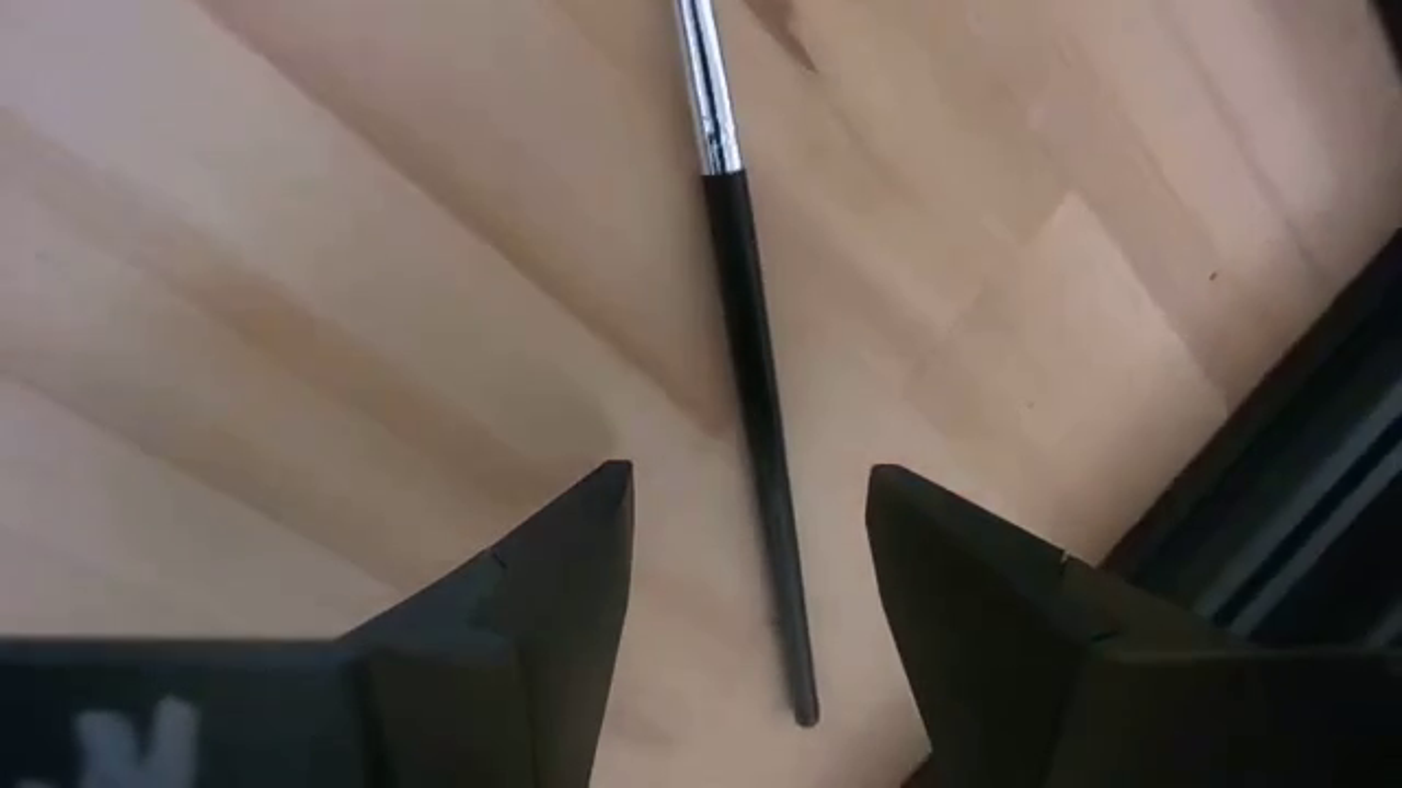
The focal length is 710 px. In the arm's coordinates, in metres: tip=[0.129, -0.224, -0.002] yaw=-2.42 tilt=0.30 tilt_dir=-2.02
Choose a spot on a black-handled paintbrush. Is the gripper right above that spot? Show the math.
Black-handled paintbrush: at (741, 285)
Spot straight below the gripper: (738, 491)
Gap right in the picture ≈ -0.002 m
Gap up in the picture ≈ 0.035 m
Picture right, in the arm's axes = (cos(yaw), sin(yaw)) = (cos(-2.42), sin(-2.42)) = (-0.751, -0.661)
Picture up, in the arm's axes = (-sin(yaw), cos(yaw)) = (0.661, -0.751)
Move = gap right × picture right + gap up × picture up = -0.002 × (-0.751, -0.661) + 0.035 × (0.661, -0.751) = (0.025, -0.025) m
Target = tip + move = (0.129, -0.224) + (0.025, -0.025) = (0.154, -0.249) m
Distance to move = √(0.025² + (-0.025)²) = 0.035 m
Lined up (within 0.02 m)? 0.035 ≥ 0.02, so no
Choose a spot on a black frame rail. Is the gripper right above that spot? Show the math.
Black frame rail: at (1315, 504)
Spot straight below the gripper: (738, 491)
Gap right in the picture ≈ 0.116 m
Gap up in the picture ≈ -0.009 m
Picture right, in the arm's axes = (cos(yaw), sin(yaw)) = (cos(-2.42), sin(-2.42)) = (-0.751, -0.661)
Picture up, in the arm's axes = (-sin(yaw), cos(yaw)) = (0.661, -0.751)
Move = gap right × picture right + gap up × picture up = 0.116 × (-0.751, -0.661) + (-0.009) × (0.661, -0.751) = (-0.093, -0.070) m
Target = tip + move = (0.129, -0.224) + (-0.093, -0.070) = (0.036, -0.294) m
Distance to move = √((-0.093)² + (-0.070)²) = 0.116 m
Lined up (within 0.02 m)? 0.116 ≥ 0.02, so no
